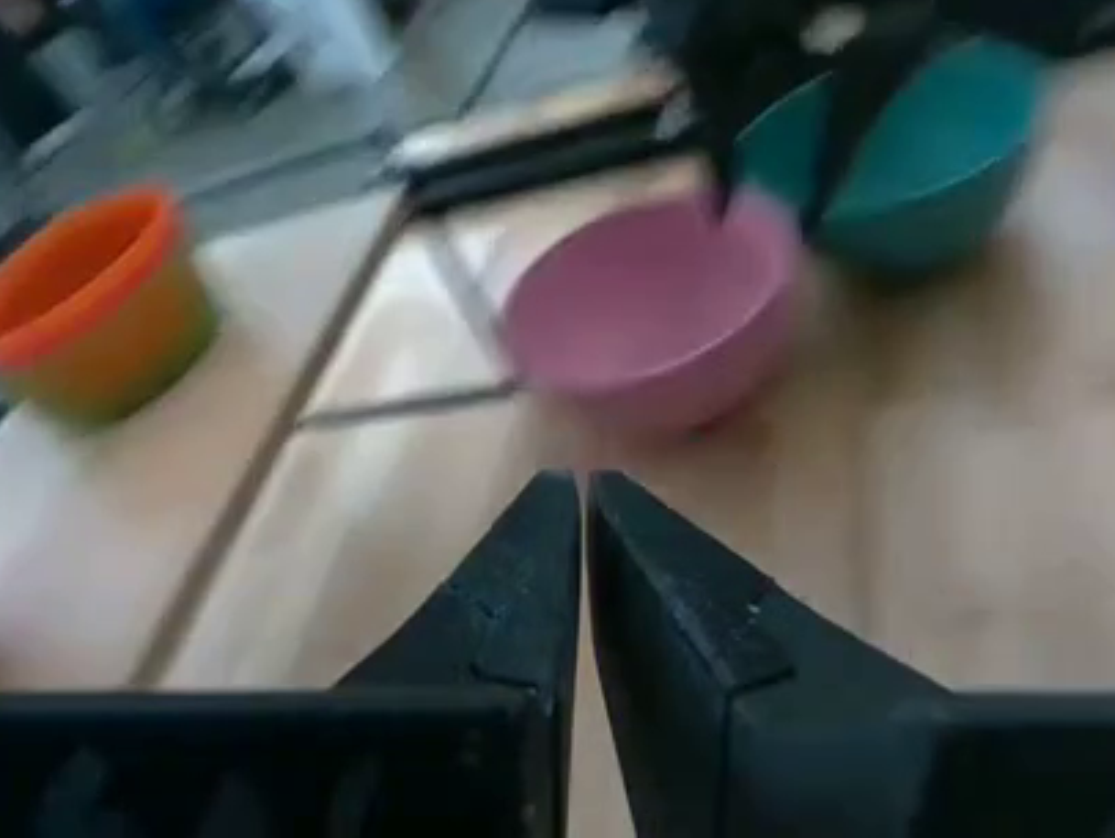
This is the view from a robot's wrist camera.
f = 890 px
- Which way, right or left, is the wrong direction to pan the camera to centre the teal bowl located at 904,218?
- Left.
- If the wrist turned the camera away from the teal bowl located at 904,218, would it be turning left or right?
- Left.
